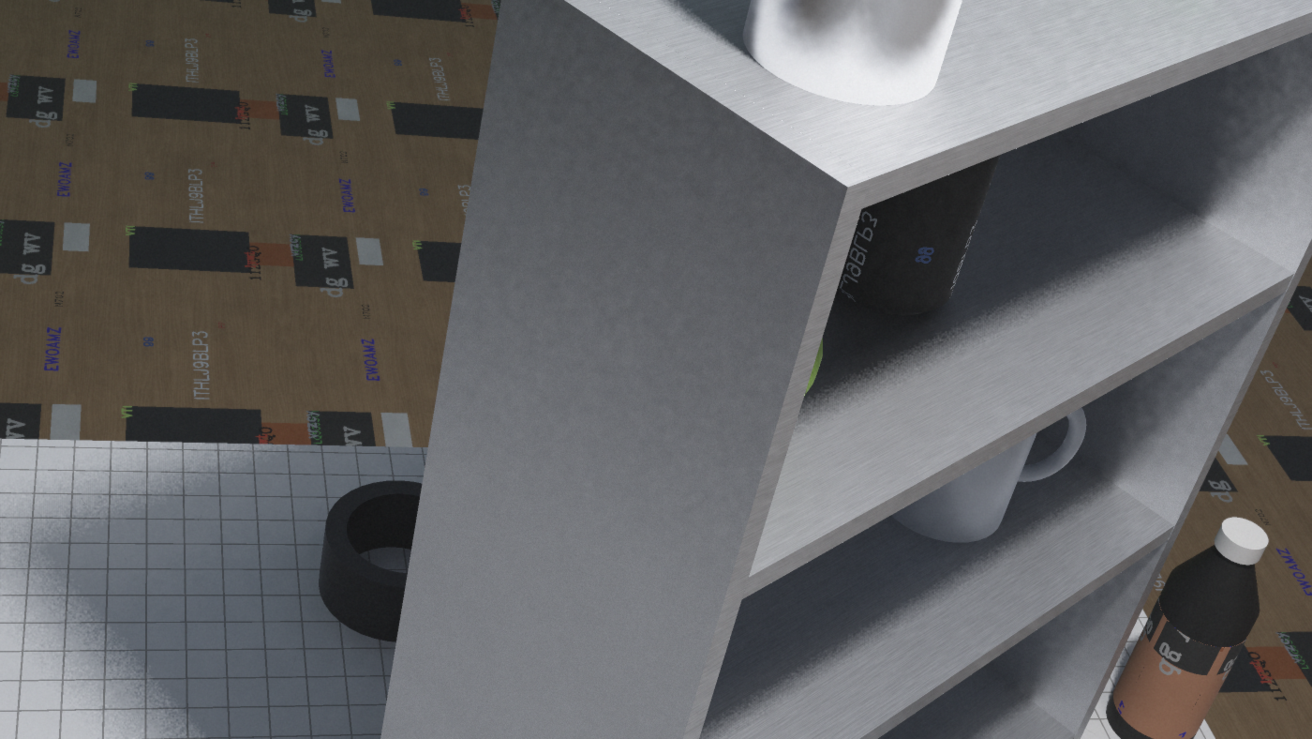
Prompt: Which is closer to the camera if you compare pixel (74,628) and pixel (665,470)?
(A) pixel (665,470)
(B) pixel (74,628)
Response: (A)

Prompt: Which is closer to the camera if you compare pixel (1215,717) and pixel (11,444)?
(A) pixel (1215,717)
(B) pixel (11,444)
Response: (B)

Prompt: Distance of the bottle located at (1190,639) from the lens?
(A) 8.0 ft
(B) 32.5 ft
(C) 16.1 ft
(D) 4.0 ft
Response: (D)

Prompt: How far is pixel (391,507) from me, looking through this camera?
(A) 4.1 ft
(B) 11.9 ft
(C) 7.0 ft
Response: (A)

